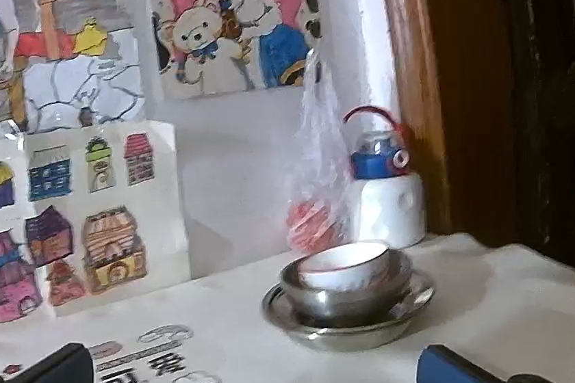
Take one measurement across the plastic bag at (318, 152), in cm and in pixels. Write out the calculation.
Physical size ≈ 7.6 cm
Edge pixels: (295, 149), (349, 156)
Apparent size = √((349 - 295)² + (156 - 149)²) = 54 px
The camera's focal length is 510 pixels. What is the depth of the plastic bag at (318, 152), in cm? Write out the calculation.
Distance = focal length · physical size / apparent size = 510 · 7.6 / 54 = 71.8 cm
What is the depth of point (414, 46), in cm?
69.3
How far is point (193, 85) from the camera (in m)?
0.670
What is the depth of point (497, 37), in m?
0.730
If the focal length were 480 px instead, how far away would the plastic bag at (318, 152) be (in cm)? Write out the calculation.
Distance = focal length · physical size / apparent size = 480 · 7.6 / 54 = 67.6 cm
